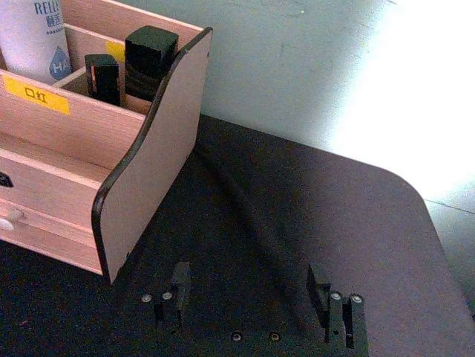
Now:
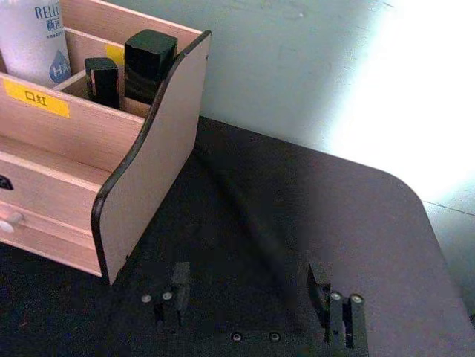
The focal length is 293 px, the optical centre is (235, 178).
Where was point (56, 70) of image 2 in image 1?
[56, 66]
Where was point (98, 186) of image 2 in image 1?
[98, 183]
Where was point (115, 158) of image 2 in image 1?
[115, 156]
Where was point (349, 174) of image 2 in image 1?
[350, 172]
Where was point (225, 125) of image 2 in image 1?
[226, 123]
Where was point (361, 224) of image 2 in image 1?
[363, 223]
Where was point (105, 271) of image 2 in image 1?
[105, 269]
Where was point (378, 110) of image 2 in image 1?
[380, 108]
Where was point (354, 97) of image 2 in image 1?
[356, 95]
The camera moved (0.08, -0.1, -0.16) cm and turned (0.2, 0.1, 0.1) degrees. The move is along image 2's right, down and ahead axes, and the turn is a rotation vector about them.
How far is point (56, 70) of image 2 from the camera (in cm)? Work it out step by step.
In image 1: (56, 66)
Lens distortion: small
With the camera's turn undone = (56, 66) rotated by (-0.2, -0.1, -0.1) degrees = (55, 67)
Parallax in y = 67 − 70 = -3 px, too small to triangulate
Depth ≈ 22.7 cm
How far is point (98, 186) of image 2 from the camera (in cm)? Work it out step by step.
In image 1: (98, 183)
Lens distortion: small
With the camera's turn undone = (98, 183) rotated by (-0.2, -0.1, -0.1) degrees = (97, 184)
Parallax in y = 184 − 186 = -2 px, too small to triangulate
Depth ≈ 17.3 cm
